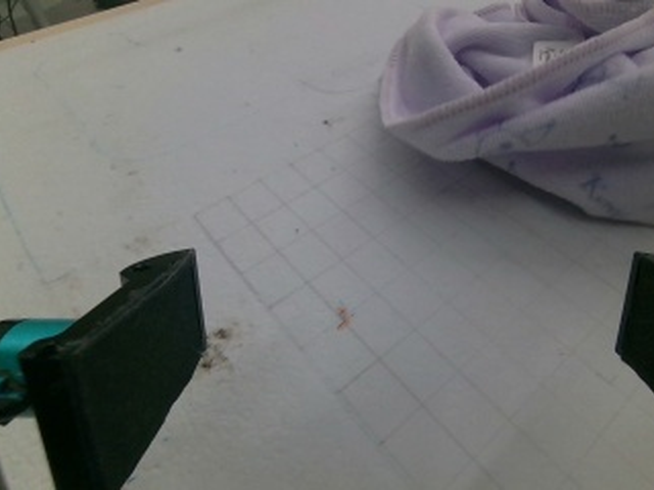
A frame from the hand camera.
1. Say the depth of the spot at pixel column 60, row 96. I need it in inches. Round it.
roughly 12 in
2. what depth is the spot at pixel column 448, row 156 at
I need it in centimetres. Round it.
roughly 20 cm
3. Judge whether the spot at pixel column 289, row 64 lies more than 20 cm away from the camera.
yes
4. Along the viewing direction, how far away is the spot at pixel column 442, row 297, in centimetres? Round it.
roughly 19 cm
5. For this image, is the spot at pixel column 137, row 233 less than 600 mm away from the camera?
yes
